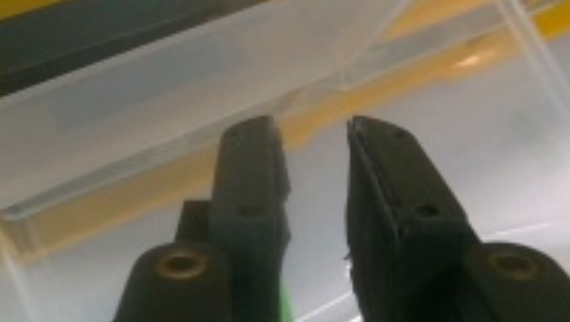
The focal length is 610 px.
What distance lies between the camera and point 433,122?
341 millimetres

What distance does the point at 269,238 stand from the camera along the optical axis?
0.272 ft

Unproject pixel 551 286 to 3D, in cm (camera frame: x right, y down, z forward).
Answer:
(3.1, 1.4, 7.3)

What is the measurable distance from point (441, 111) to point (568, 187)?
0.083 metres

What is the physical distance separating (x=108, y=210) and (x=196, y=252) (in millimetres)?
203

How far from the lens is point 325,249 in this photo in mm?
309

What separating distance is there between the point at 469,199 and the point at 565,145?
0.234ft

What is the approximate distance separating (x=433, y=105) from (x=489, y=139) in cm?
3.7

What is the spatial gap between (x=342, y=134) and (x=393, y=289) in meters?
0.245

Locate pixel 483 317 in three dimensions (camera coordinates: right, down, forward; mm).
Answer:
(22, 17, 70)

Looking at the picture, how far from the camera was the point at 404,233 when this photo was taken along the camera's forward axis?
7.9 centimetres

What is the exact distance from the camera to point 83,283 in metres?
0.278

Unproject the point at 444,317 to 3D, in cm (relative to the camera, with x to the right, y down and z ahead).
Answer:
(2.1, 2.1, 8.4)

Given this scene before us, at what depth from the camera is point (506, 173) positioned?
1.127 ft

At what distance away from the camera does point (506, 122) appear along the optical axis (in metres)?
0.352

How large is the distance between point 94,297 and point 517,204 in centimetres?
22.6

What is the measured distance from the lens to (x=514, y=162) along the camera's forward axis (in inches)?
13.64

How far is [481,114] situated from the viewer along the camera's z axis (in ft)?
1.146
